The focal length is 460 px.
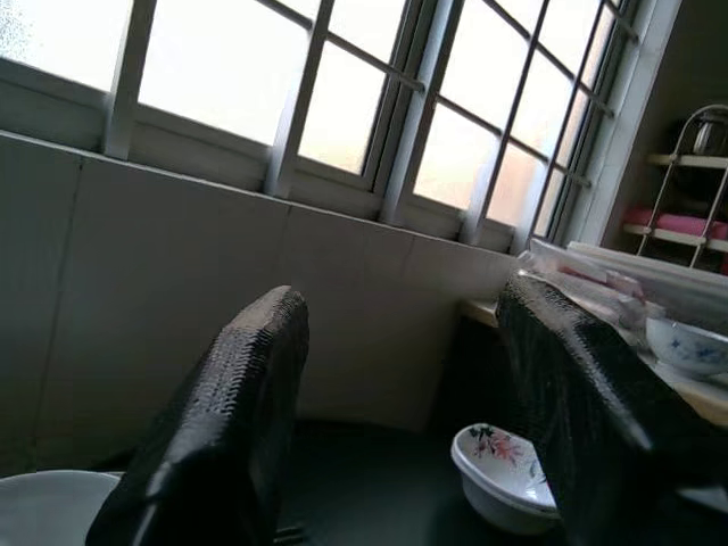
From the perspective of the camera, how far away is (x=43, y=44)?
15.81 inches

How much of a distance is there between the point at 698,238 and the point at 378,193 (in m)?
0.696

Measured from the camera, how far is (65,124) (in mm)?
420

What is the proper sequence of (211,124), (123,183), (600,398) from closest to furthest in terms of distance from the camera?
(600,398)
(123,183)
(211,124)

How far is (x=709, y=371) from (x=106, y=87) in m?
0.752

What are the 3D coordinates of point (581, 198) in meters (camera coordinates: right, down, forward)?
(0.498, -0.153, 1.041)

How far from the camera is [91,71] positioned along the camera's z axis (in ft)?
1.398

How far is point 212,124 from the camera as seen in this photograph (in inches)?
20.01

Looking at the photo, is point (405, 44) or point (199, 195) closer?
point (199, 195)

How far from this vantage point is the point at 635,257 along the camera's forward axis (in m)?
0.847

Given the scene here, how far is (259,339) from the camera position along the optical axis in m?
0.073

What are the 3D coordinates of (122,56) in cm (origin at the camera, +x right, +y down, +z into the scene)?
(-21.6, -18.9, 41.3)

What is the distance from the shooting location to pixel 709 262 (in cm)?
93.4

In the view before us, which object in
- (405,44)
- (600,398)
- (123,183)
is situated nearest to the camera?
(600,398)

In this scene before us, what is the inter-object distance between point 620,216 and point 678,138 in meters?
0.221

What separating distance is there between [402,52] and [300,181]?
0.248 metres

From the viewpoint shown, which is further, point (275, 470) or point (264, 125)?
point (264, 125)

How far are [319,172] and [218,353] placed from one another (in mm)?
572

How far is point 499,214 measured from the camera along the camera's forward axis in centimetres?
90.5

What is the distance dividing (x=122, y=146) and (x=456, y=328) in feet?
1.773

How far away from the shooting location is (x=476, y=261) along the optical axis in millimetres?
743

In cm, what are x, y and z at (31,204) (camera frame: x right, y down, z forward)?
(-25.1, -4.7, 34.8)
